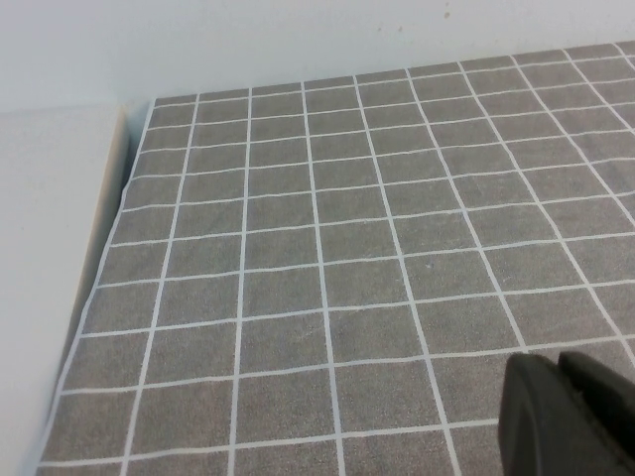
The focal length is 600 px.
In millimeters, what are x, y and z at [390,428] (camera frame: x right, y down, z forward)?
(37, 88, 287)

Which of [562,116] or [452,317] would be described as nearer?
[452,317]

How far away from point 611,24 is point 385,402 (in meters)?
0.479

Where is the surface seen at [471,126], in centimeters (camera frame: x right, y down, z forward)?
(13.0, -9.8, 49.4)

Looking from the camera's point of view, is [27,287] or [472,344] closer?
[472,344]

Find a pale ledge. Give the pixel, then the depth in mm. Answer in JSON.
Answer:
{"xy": [50, 248], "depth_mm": 413}

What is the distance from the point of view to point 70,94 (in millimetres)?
569

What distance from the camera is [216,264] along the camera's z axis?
0.388m

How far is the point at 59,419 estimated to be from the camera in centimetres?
30.6

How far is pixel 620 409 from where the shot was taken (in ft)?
0.291

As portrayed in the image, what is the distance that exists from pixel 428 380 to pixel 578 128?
27.9 centimetres

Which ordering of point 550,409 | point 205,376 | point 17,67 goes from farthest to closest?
point 17,67
point 205,376
point 550,409

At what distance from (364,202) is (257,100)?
19.3cm

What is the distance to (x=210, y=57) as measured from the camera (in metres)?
0.560

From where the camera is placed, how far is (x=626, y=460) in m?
0.075

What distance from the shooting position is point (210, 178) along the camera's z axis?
46.6cm

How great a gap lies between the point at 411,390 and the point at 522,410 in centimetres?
21.0

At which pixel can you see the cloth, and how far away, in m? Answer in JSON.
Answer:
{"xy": [327, 258], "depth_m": 0.384}

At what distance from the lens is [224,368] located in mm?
323
